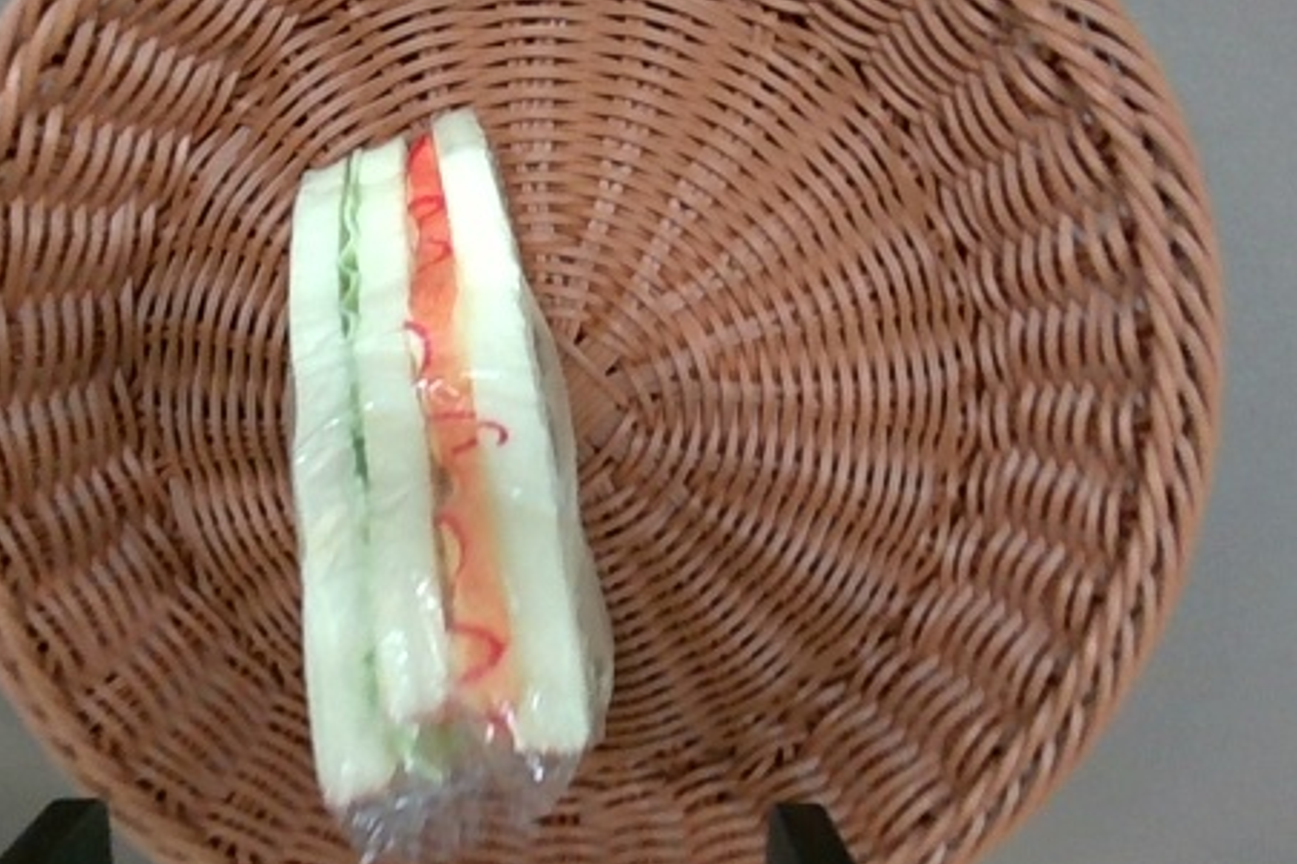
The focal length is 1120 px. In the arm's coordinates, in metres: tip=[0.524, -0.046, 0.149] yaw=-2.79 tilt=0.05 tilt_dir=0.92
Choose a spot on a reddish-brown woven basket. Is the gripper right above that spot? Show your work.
Reddish-brown woven basket: pixel (845, 147)
Going straight down, the gripper lands at: (464, 741)
Gap right in the picture ~ 0.084 m
Gap up in the picture ~ 0.104 m
Picture right, in the arm's axes = (cos(yaw), sin(yaw)) = (cos(-2.79), sin(-2.79)) = (-0.939, -0.344)
Picture up, in the arm's axes = (-sin(yaw), cos(yaw)) = (0.344, -0.939)
Move = gap right * picture right + gap up * picture up = 0.084 * (-0.939, -0.344) + 0.104 * (0.344, -0.939) = (-0.043, -0.127) m
Goal = tip + move = (0.524, -0.046) + (-0.043, -0.127) = (0.481, -0.173) m
Length of the move = sqrt((-0.043)**2 + (-0.127)**2) = 0.134 m
Lined up (within 0.02 m)? 0.134 >= 0.02, so no
